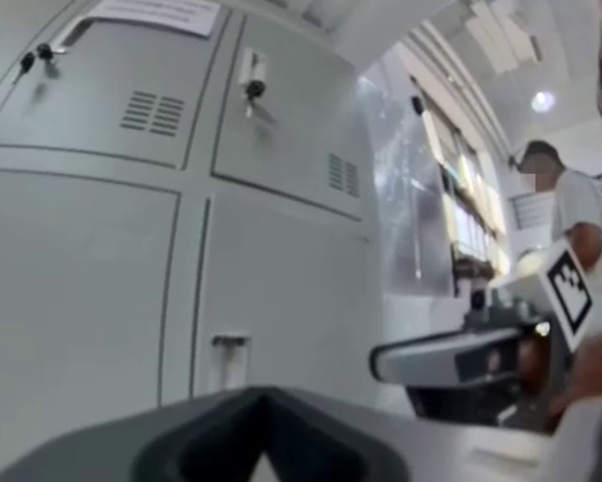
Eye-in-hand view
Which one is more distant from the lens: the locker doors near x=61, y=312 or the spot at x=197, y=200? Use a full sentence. Of the locker doors near x=61, y=312 and the spot at x=197, y=200, the more remote from the camera is the spot at x=197, y=200.
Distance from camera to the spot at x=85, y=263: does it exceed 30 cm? no
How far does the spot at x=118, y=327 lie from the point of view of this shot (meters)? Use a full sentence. The distance between the lens and the spot at x=118, y=327 is 0.160 m.
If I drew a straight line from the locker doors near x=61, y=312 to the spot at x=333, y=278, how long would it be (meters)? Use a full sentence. The real-world distance between the locker doors near x=61, y=312 and the spot at x=333, y=278 is approximately 0.319 m.
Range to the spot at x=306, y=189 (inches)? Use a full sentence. The spot at x=306, y=189 appears at a camera distance of 12.8 in.
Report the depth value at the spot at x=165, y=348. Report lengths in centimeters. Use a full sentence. The camera sees the spot at x=165, y=348 at a depth of 17.9 cm.
